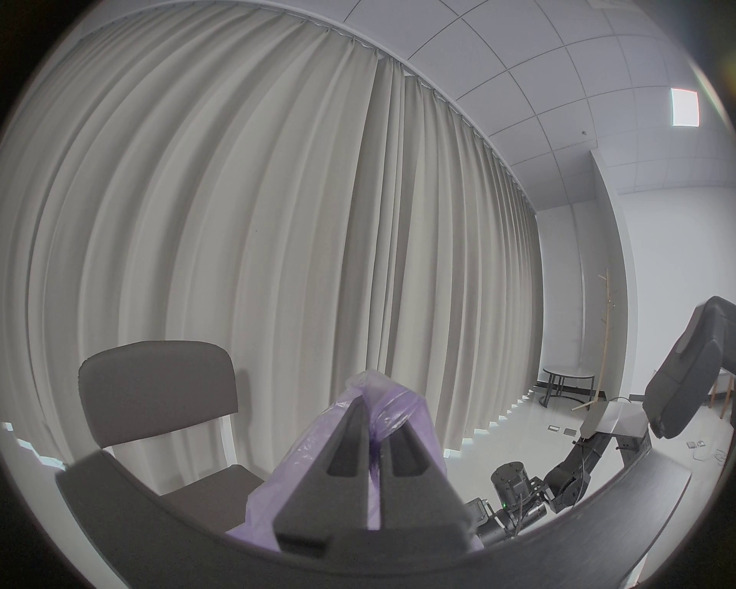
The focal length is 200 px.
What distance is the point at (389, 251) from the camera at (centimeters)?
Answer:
Around 77.0 centimeters.
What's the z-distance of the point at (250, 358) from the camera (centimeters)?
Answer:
Around 55.9 centimeters.
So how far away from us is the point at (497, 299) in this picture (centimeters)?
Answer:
140.5 centimeters, roughly.
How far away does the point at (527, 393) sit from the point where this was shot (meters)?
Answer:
1.973 meters, roughly.
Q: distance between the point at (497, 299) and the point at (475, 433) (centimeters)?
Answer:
Close to 112.4 centimeters.
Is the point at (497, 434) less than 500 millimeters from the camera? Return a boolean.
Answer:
false
